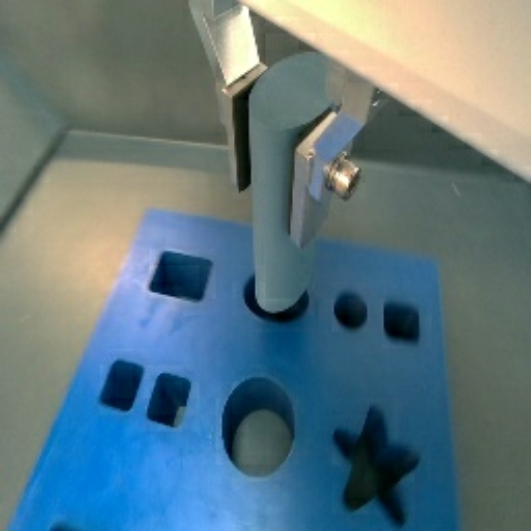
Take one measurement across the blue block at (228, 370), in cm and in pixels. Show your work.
True span ≈ 23.0 cm
Endpoints: (77, 370), (444, 370)
Span in pixels = 444 − 77 = 367 px
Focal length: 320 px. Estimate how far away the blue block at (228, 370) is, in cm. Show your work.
Distance = focal length × true span ÷ span in pixels = 320 × 23.0 ÷ 367 = 20.1 cm
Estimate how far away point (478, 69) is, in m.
0.061
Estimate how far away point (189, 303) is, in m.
0.226
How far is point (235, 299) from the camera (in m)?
0.225
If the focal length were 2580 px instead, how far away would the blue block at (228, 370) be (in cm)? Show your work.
Distance = focal length × true span ÷ span in pixels = 2580 × 23.0 ÷ 367 = 161.7 cm
